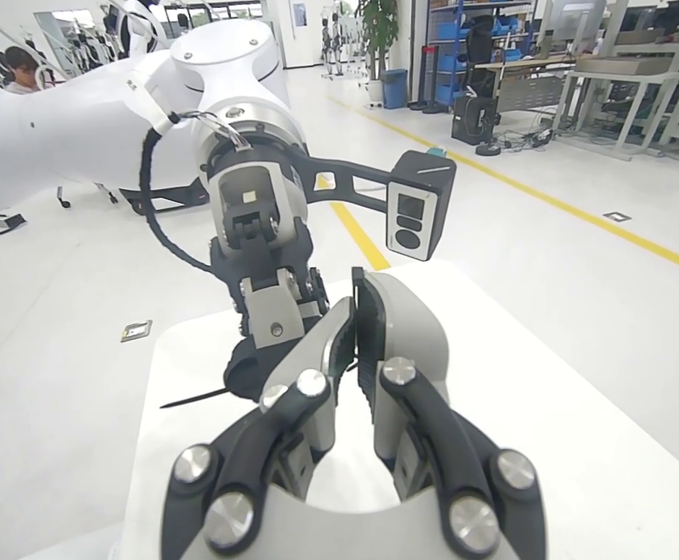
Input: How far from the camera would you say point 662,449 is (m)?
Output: 0.356 m
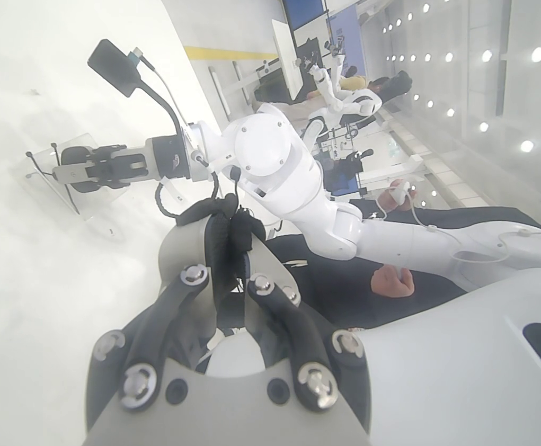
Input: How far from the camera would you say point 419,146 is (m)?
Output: 6.221 m
